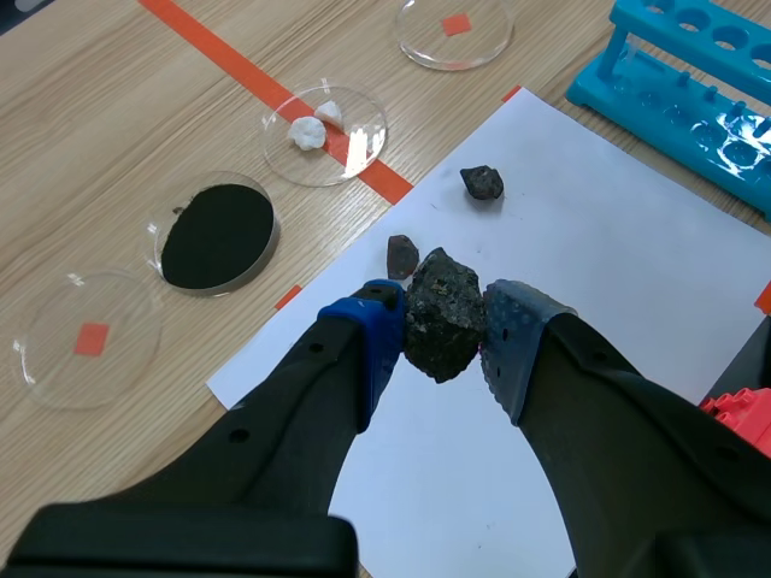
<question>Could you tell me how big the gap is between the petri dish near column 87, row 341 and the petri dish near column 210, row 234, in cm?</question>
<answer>1.1 centimeters</answer>
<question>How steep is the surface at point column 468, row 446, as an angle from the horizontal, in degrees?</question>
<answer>0 deg</answer>
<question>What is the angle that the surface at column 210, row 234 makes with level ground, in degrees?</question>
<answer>3 deg</answer>
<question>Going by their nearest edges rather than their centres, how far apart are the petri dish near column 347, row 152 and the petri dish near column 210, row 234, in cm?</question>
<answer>1.6 centimeters</answer>
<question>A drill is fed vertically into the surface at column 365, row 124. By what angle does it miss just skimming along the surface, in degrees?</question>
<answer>89 deg</answer>
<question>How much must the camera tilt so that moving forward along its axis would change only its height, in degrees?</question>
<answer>23 deg</answer>
